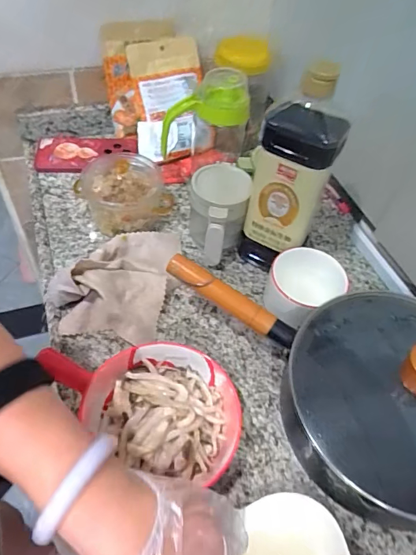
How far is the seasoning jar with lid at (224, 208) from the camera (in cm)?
56.8
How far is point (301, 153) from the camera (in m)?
0.464
